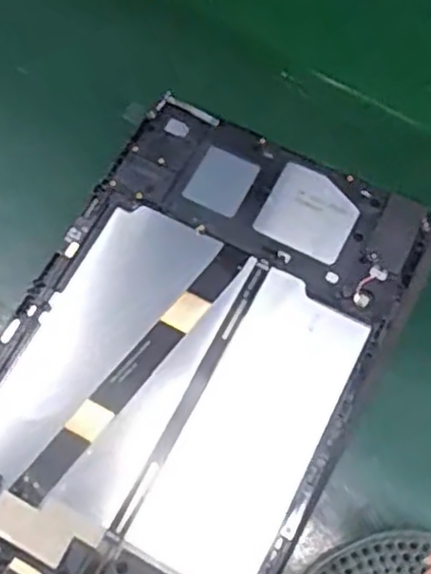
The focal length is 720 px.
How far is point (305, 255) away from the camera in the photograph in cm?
33.4

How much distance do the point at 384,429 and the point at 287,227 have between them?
0.338 ft

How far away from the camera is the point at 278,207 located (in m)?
0.344

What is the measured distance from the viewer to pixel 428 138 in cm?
38.2

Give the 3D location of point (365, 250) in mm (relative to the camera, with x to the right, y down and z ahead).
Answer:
(69, -17, 333)

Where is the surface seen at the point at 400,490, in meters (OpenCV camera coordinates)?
(0.083, 0.091, 0.330)

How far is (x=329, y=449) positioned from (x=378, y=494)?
43mm

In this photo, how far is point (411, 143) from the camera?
38.1 centimetres

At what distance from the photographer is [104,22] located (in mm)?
434

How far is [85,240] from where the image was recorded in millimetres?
338

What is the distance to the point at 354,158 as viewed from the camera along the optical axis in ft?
1.255

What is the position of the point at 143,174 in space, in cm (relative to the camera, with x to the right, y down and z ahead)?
(-3.5, -5.5, 35.0)

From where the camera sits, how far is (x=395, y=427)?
0.336 metres

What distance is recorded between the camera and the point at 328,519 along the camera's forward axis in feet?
1.085
